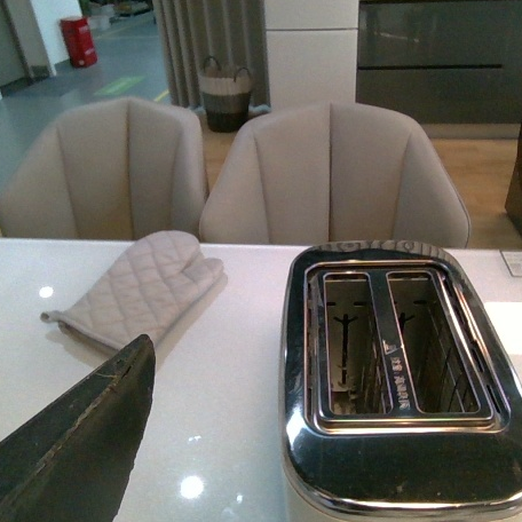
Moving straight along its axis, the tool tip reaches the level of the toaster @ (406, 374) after 140 millimetres.
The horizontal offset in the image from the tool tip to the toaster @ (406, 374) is 59 millimetres to the right.
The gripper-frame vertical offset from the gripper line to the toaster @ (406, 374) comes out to 146 millimetres down.
